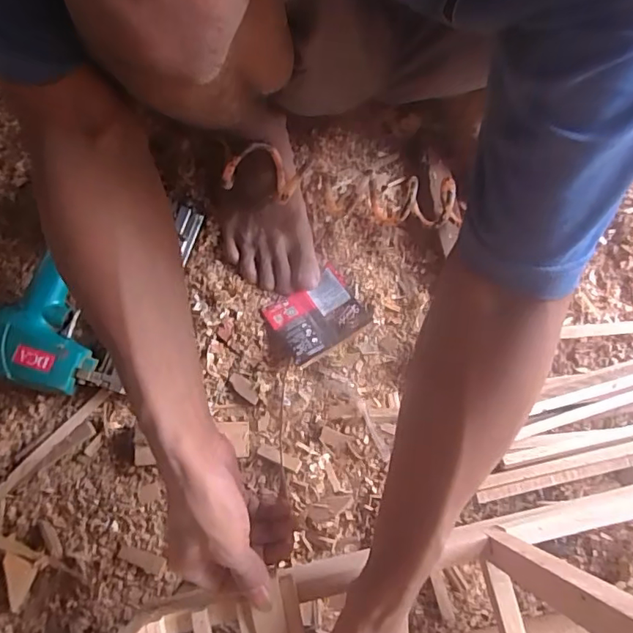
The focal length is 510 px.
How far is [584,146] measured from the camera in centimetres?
22.7

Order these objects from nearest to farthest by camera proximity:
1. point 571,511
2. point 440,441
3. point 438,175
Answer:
point 440,441, point 571,511, point 438,175

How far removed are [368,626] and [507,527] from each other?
0.153m

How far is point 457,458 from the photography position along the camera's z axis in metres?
0.309

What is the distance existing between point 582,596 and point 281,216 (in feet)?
1.369

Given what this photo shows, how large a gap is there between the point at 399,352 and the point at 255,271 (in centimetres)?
18.0

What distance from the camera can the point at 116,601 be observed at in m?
0.487

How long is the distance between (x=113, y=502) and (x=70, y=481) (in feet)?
0.161

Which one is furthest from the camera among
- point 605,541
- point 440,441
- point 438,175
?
point 438,175

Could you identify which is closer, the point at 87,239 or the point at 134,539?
the point at 87,239

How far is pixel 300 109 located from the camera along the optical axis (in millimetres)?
466

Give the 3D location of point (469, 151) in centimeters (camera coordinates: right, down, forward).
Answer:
(16.6, -18.0, 55.7)

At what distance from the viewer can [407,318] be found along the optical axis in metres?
0.556

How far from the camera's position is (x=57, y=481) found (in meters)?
0.513

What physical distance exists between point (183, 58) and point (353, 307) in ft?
1.167

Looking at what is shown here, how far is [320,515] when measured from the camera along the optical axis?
0.508m

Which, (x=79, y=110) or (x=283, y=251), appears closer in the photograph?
(x=79, y=110)

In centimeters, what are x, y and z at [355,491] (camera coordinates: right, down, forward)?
(3.9, 17.7, 51.6)

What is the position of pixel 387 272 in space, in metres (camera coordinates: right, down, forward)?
(0.079, -0.050, 0.574)

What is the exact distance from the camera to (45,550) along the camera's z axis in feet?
1.638

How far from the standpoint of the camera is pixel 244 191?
53.9 centimetres

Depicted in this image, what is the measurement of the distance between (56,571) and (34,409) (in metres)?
0.158

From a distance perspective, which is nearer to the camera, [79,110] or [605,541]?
[79,110]
